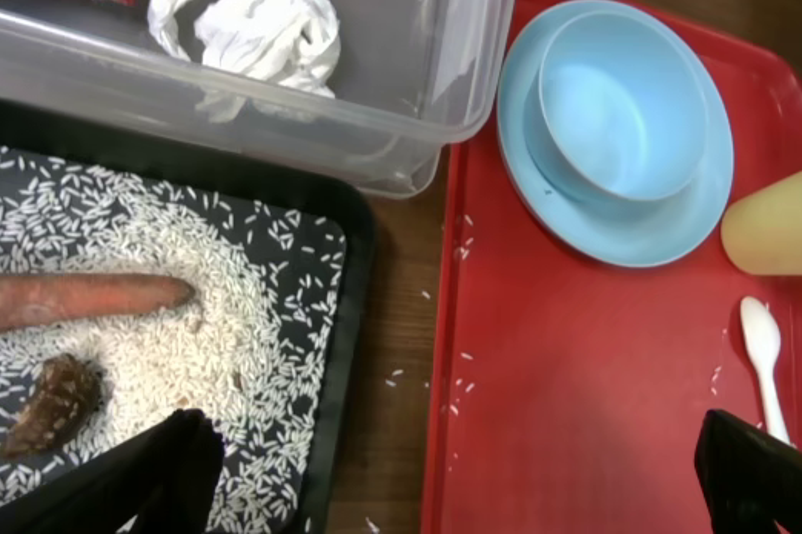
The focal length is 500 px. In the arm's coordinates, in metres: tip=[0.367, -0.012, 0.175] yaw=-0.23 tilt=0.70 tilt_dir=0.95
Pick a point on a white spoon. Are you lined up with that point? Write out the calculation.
White spoon: pixel (762, 339)
Where the gripper would land, going straight down: (354, 384)
Gap right in the picture ~ 0.290 m
Gap up in the picture ~ 0.027 m
Picture right, in the arm's axes = (cos(yaw), sin(yaw)) = (cos(-0.23), sin(-0.23)) = (0.974, -0.228)
Picture up, in the arm's axes = (-sin(yaw), cos(yaw)) = (0.228, 0.974)
Move = gap right * picture right + gap up * picture up = 0.290 * (0.974, -0.228) + 0.027 * (0.228, 0.974) = (0.289, -0.040) m
New position = tip + move = (0.367, -0.012) + (0.289, -0.040) = (0.656, -0.052) m
Length of the move = sqrt(0.289**2 + (-0.040)**2) = 0.292 m
Lined up (within 0.02 m)? 0.292 >= 0.02, so no
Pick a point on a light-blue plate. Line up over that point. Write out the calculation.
Light-blue plate: pixel (644, 234)
Where the gripper would land, going straight down: (354, 384)
Gap right in the picture ~ 0.192 m
Gap up in the picture ~ 0.096 m
Picture right, in the arm's axes = (cos(yaw), sin(yaw)) = (cos(-0.23), sin(-0.23)) = (0.974, -0.228)
Picture up, in the arm's axes = (-sin(yaw), cos(yaw)) = (0.228, 0.974)
Move = gap right * picture right + gap up * picture up = 0.192 * (0.974, -0.228) + 0.096 * (0.228, 0.974) = (0.209, 0.050) m
New position = tip + move = (0.367, -0.012) + (0.209, 0.050) = (0.576, 0.038) m
Length of the move = sqrt(0.209**2 + 0.050**2) = 0.215 m
Lined up before moving (within 0.02 m)? 0.215 >= 0.02, so no
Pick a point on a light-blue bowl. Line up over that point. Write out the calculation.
Light-blue bowl: pixel (616, 109)
Where the gripper would land, going straight down: (354, 384)
Gap right in the picture ~ 0.175 m
Gap up in the picture ~ 0.185 m
Picture right, in the arm's axes = (cos(yaw), sin(yaw)) = (cos(-0.23), sin(-0.23)) = (0.974, -0.228)
Picture up, in the arm's axes = (-sin(yaw), cos(yaw)) = (0.228, 0.974)
Move = gap right * picture right + gap up * picture up = 0.175 * (0.974, -0.228) + 0.185 * (0.228, 0.974) = (0.213, 0.140) m
New position = tip + move = (0.367, -0.012) + (0.213, 0.140) = (0.580, 0.128) m
Length of the move = sqrt(0.213**2 + 0.140**2) = 0.255 m
Lined up before moving (within 0.02 m)? 0.255 >= 0.02, so no
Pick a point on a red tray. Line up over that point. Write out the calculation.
Red tray: pixel (596, 341)
Where the gripper would land, going straight down: (354, 384)
Gap right in the picture ~ 0.155 m
Gap up in the picture ~ 0.024 m
Picture right, in the arm's axes = (cos(yaw), sin(yaw)) = (cos(-0.23), sin(-0.23)) = (0.974, -0.228)
Picture up, in the arm's axes = (-sin(yaw), cos(yaw)) = (0.228, 0.974)
Move = gap right * picture right + gap up * picture up = 0.155 * (0.974, -0.228) + 0.024 * (0.228, 0.974) = (0.156, -0.012) m
New position = tip + move = (0.367, -0.012) + (0.156, -0.012) = (0.523, -0.024) m
Length of the move = sqrt(0.156**2 + (-0.012)**2) = 0.156 m
Lined up before moving (within 0.02 m)? 0.156 >= 0.02, so no
